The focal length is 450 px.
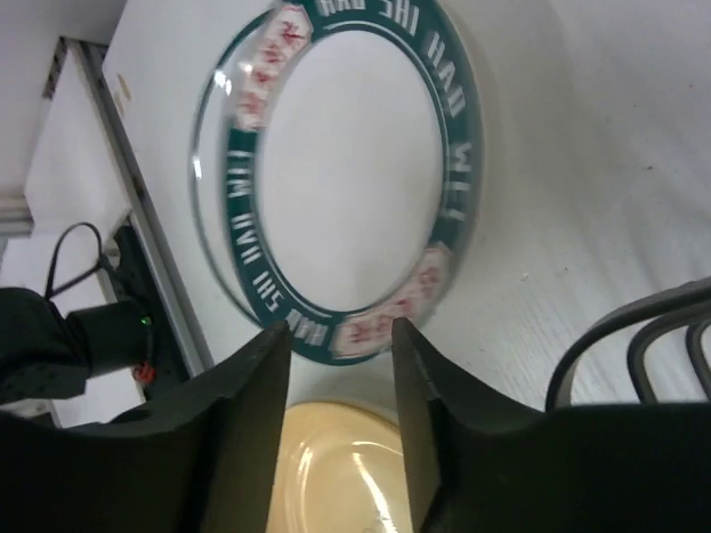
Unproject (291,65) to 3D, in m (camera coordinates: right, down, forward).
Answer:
(-0.035, -0.109, 0.244)

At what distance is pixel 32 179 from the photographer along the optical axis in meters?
0.598

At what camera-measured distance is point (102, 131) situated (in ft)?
1.432

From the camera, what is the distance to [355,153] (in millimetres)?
225

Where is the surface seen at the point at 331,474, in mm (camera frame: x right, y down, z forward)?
(-15, 126, 271)

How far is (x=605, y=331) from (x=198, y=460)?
6.31 inches

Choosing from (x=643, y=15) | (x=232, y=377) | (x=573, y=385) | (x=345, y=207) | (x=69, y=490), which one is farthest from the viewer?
(x=345, y=207)

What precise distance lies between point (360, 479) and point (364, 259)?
12.9 centimetres

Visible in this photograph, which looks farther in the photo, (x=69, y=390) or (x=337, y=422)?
(x=69, y=390)

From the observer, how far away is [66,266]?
1.821 feet

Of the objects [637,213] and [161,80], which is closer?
[637,213]

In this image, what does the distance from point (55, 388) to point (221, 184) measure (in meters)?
0.218

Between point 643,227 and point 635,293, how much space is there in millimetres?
25

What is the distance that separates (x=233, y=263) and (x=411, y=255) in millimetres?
137

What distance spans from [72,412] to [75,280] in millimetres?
240

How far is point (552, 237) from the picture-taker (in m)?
0.182

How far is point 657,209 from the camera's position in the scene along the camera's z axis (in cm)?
15.7

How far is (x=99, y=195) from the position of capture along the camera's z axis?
0.459 m

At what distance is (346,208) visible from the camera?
0.768ft

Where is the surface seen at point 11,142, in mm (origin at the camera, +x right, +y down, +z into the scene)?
(-432, -156, 563)

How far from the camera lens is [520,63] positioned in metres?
0.180

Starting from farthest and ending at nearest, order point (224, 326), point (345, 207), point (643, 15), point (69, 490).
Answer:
1. point (224, 326)
2. point (345, 207)
3. point (643, 15)
4. point (69, 490)
